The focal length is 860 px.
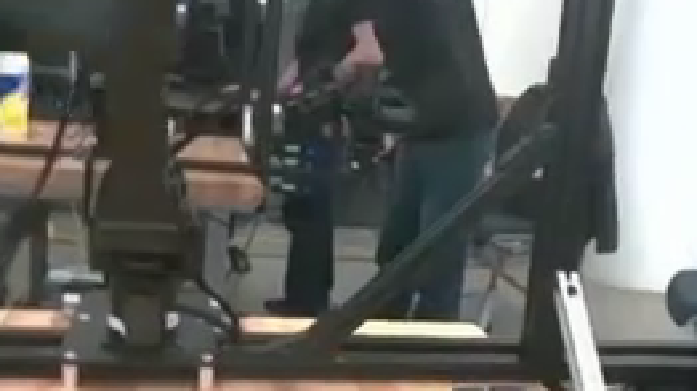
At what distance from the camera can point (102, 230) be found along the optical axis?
0.684 m

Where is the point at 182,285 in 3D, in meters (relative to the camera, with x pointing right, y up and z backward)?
(-0.138, -0.078, -0.736)

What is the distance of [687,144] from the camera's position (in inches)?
157.95

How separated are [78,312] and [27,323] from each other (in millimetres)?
69

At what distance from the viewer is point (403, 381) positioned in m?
0.757

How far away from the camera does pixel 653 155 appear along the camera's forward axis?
13.437ft

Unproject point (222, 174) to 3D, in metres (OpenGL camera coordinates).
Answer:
(-0.292, 0.046, -2.070)

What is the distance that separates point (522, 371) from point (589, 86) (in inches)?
10.42

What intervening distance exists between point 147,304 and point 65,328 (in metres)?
0.114

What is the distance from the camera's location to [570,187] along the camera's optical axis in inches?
29.99

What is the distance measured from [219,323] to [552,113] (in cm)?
34.3

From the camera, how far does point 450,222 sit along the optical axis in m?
0.751

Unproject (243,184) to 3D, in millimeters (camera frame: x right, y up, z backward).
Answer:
(-232, 20, -1977)

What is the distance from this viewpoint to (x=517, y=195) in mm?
774

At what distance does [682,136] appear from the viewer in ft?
13.202

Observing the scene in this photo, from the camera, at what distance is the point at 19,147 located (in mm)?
2103
